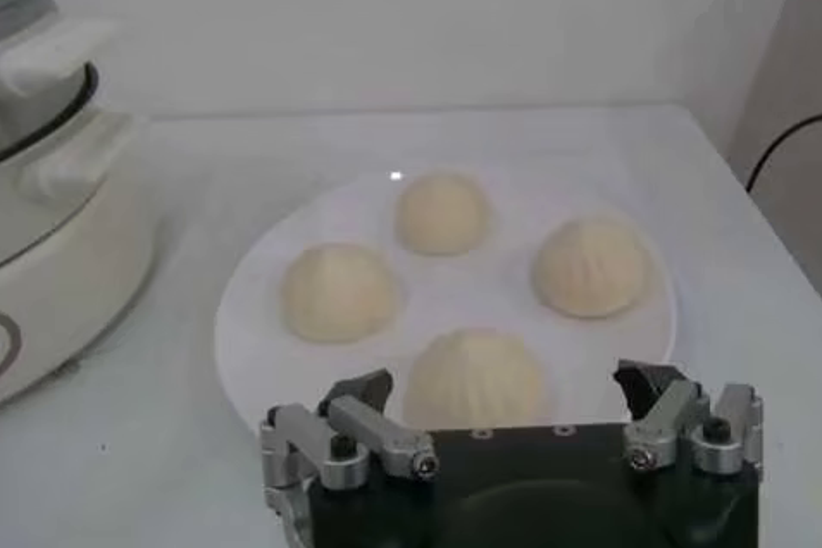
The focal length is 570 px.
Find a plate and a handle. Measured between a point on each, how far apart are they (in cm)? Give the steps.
Plate: pixel (471, 290), depth: about 42.5 cm
Handle: pixel (23, 64), depth: about 29.6 cm
Difference in the image plane: about 26.8 cm
Depth difference = 42.5 - 29.6 = 12.9 cm
Distance = sqrt(difference in the image plane^2 + depth difference^2) = sqrt(26.8^2 + 12.9^2) = 29.7 cm
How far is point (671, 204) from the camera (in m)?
0.520
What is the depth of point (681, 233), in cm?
48.4
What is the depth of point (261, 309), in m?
0.395
